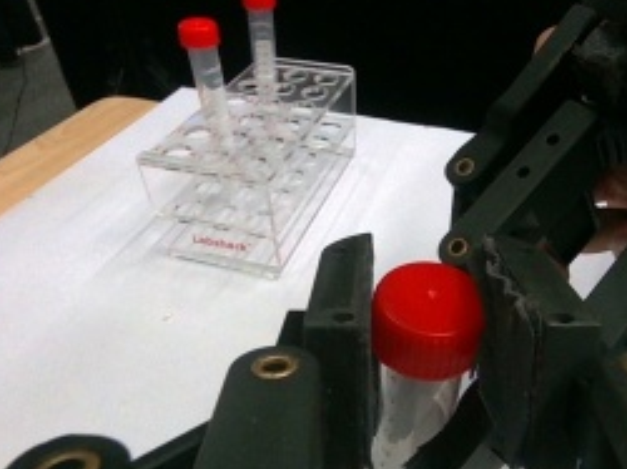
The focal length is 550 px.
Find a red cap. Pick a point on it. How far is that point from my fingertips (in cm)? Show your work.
Where the fingertips would meet: pixel (422, 300), depth ≈ 11.4 cm
Red cap: pixel (425, 299), depth ≈ 9.1 cm
Ahead = object depth - fingertip depth = 9.1 - 11.4 = -2.3 cm
Right of the fingertips ≈ -0.1 cm
Down from the fingertips ≈ -0.2 cm
Distance = √(ahead² + right² + down²) = √((-2.3)² + (-0.1)² + (-0.2)²) = 2.3 cm
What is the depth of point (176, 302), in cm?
32.2
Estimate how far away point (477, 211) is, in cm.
14.1
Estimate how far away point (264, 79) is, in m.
0.391
